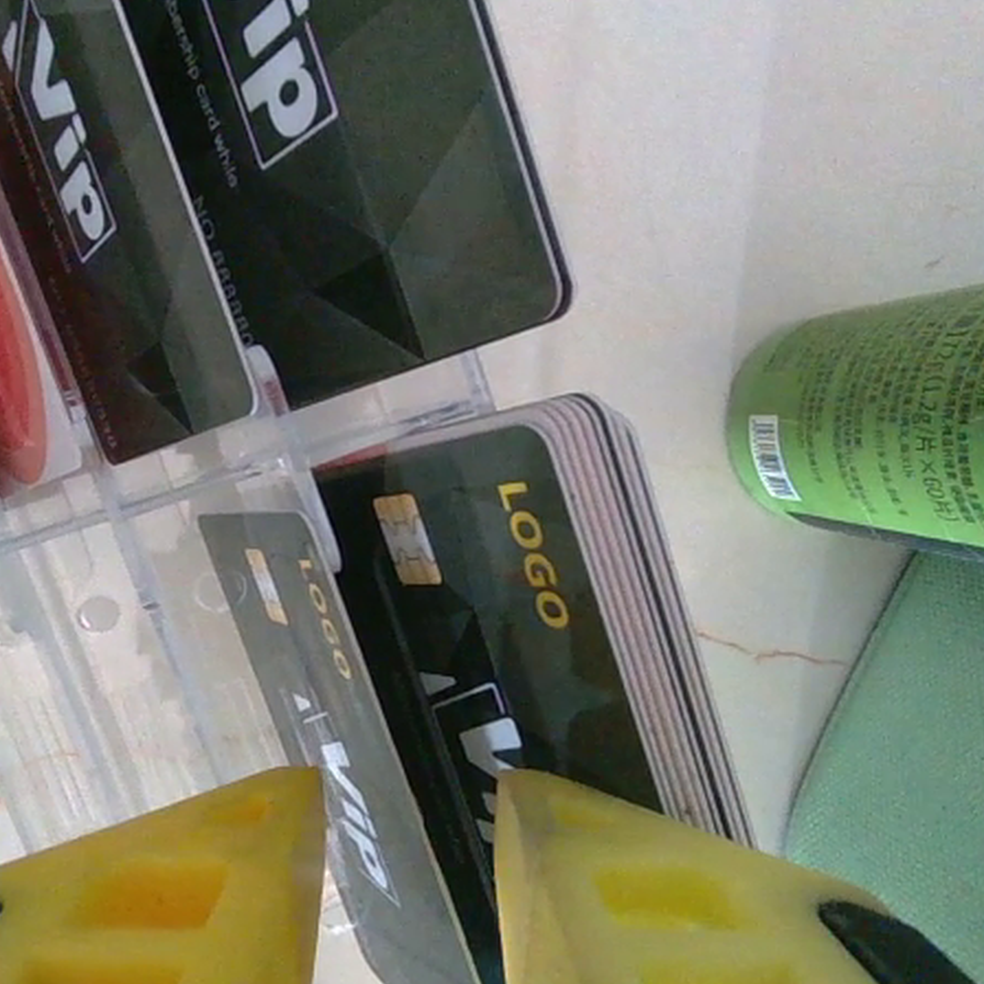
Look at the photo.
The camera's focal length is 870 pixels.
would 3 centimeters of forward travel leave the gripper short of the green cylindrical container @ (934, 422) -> yes
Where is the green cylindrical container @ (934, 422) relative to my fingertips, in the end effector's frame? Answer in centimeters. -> right by 8.3 centimeters / up by 2.2 centimeters / forward by 5.9 centimeters
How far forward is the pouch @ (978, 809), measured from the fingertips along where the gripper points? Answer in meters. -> 0.052 meters
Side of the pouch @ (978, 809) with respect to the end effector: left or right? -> right
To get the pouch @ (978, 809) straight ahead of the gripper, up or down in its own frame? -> down
